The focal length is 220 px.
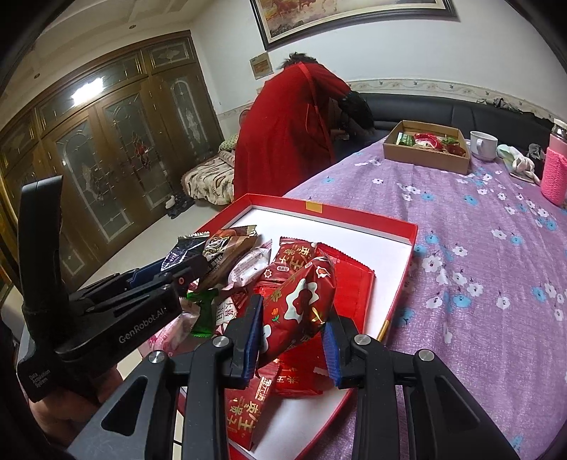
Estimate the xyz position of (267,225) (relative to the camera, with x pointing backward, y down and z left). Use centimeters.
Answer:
(-30.4, -2.4, 3.1)

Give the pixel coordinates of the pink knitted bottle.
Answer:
[557, 170]

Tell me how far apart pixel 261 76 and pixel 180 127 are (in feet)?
4.36

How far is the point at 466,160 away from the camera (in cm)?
30.5

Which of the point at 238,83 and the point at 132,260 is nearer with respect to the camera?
the point at 132,260

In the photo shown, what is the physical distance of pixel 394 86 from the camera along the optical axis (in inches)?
48.41

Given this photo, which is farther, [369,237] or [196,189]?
[196,189]

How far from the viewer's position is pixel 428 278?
185mm

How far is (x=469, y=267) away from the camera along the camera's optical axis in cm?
17.9

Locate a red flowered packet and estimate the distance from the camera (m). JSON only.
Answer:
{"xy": [301, 301], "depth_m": 0.090}

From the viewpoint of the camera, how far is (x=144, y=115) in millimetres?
1980

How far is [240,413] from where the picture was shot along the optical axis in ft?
0.35

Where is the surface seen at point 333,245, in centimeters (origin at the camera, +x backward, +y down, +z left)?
(-24.3, 0.3, -4.9)

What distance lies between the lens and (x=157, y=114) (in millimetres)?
2115

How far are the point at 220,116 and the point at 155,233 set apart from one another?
1.97 meters

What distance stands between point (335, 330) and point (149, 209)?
10.207ft

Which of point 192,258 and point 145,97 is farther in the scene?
point 145,97

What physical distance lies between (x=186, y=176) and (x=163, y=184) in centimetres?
53.9

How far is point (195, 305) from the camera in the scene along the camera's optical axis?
0.17 meters
